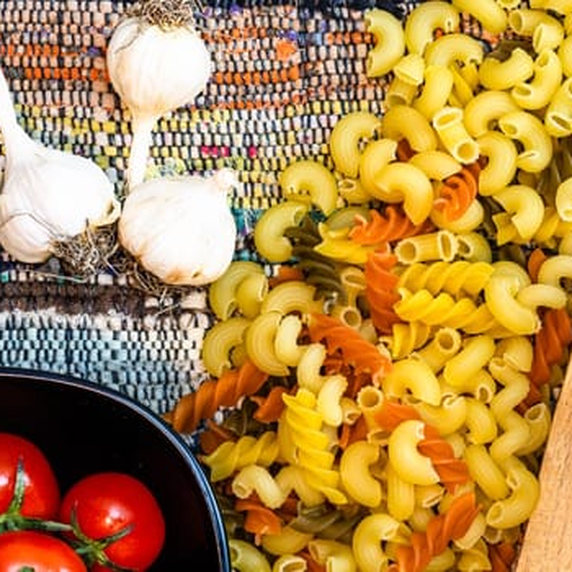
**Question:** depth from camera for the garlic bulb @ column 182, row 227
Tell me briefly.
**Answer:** Depth: 73.0 centimeters.

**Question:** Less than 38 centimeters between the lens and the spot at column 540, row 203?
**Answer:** No.

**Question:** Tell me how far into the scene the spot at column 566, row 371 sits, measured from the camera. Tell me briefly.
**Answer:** 74.2 centimeters or so.

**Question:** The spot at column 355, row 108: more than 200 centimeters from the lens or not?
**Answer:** No.

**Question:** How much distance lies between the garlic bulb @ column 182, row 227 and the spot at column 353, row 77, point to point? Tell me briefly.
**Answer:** My estimate is 8.1 centimeters.

